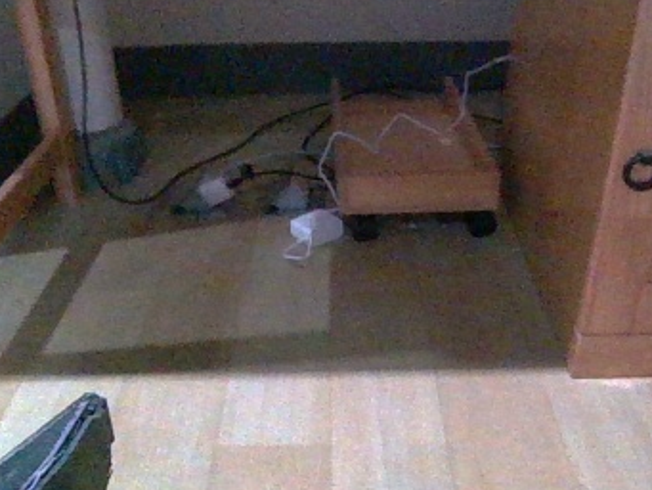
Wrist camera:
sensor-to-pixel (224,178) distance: 136.7 centimeters
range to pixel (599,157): 81.4 centimeters
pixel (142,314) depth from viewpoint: 105.6 centimeters
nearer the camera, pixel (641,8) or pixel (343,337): Pixel (641,8)
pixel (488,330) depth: 101.0 centimeters
